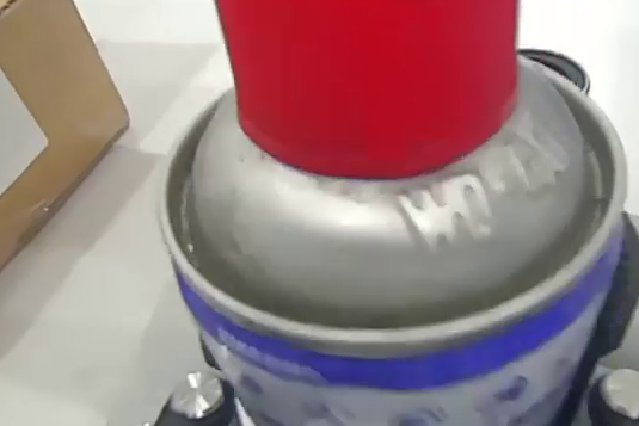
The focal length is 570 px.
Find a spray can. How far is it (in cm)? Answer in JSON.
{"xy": [392, 227], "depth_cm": 6.4}
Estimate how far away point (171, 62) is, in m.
0.418
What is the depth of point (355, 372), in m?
0.067
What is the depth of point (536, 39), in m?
0.383
